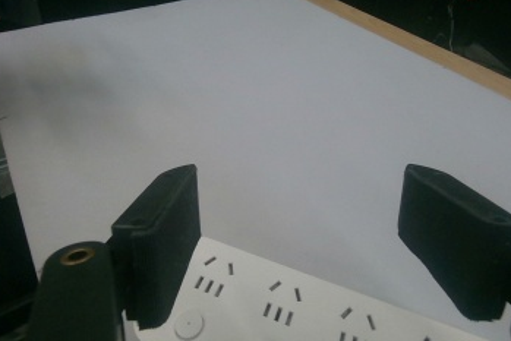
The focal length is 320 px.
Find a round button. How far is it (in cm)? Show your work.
Pixel: (191, 322)
Opposite edges: (174, 324), (202, 324)
Size in pixels = 202 − 174 = 28 px
True size ≈ 1.5 cm
Distance from the camera = focal length × true size / size in pixels = 320 × 1.5 / 28 = 17.1 cm
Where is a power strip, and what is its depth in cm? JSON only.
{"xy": [246, 300], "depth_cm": 17.7}
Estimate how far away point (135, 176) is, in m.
0.276
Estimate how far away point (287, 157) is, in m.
0.302
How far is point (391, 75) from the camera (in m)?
0.420
